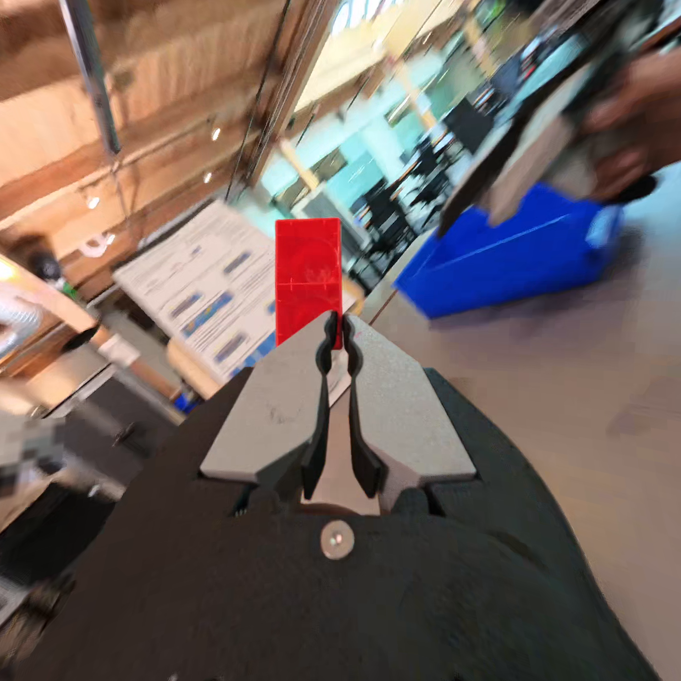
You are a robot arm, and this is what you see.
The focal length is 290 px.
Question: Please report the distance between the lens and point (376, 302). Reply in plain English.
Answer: Point (376, 302) appears at a camera distance of 0.87 m.

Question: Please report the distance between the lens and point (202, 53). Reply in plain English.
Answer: Point (202, 53) appears at a camera distance of 3.51 m.

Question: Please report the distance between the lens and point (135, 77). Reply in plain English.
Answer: Point (135, 77) appears at a camera distance of 3.09 m.

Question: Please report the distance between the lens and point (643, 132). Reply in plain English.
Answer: Point (643, 132) appears at a camera distance of 0.20 m.

